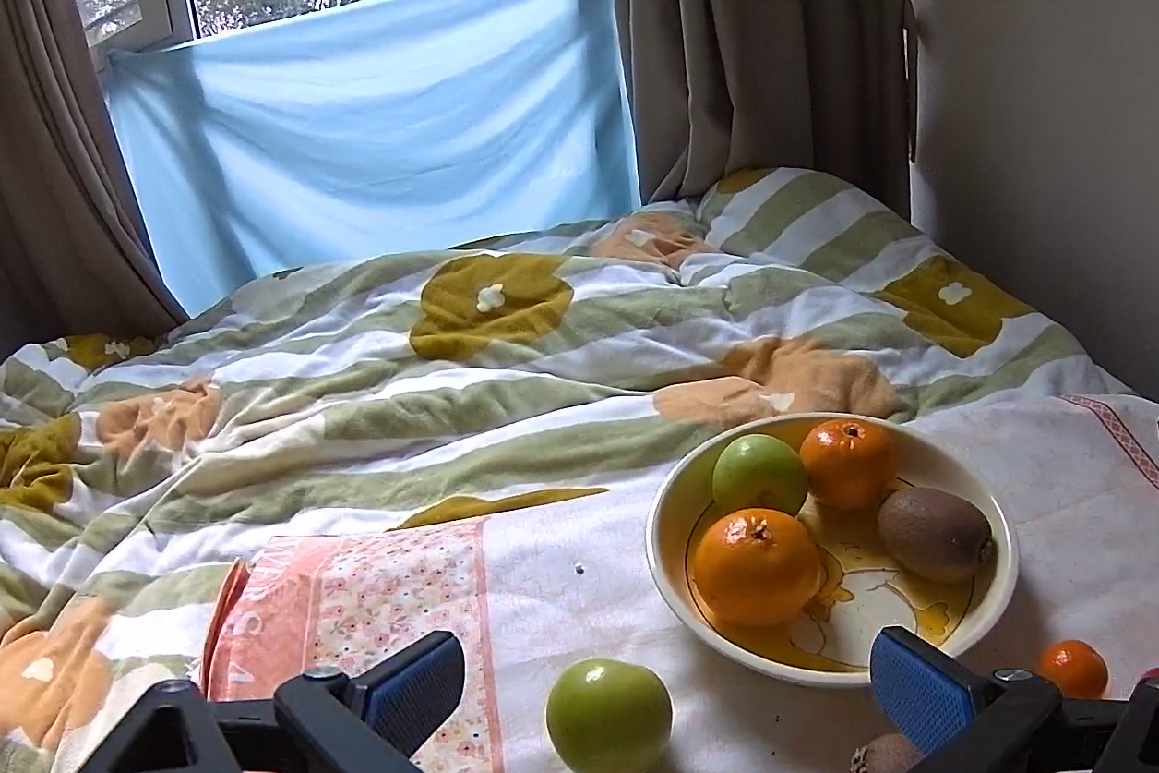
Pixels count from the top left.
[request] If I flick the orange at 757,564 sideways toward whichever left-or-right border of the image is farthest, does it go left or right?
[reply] Left.
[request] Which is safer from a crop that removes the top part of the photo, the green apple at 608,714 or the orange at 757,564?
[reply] The green apple.
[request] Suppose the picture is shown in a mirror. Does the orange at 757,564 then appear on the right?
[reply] No.
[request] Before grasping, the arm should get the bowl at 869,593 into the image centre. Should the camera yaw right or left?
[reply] Right.
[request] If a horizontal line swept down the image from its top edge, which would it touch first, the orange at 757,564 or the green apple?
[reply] The orange.
